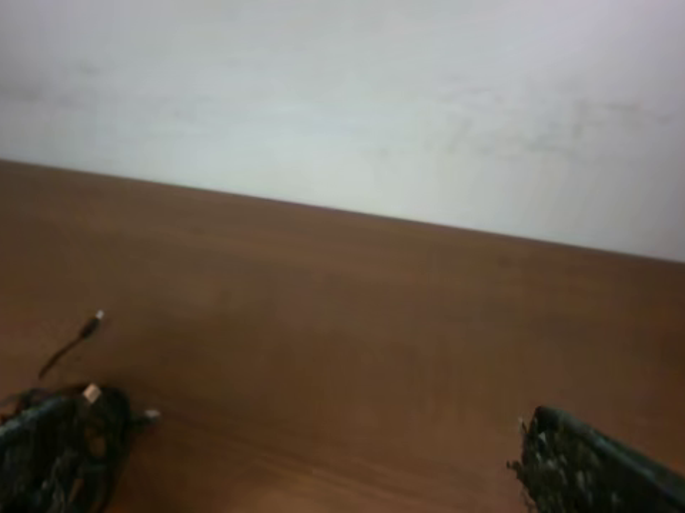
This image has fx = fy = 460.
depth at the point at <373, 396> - 430 millimeters
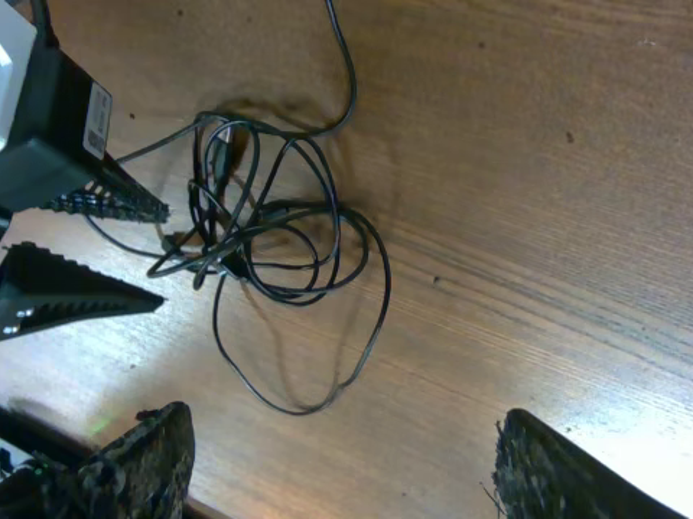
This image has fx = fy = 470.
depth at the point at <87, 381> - 471 millimeters
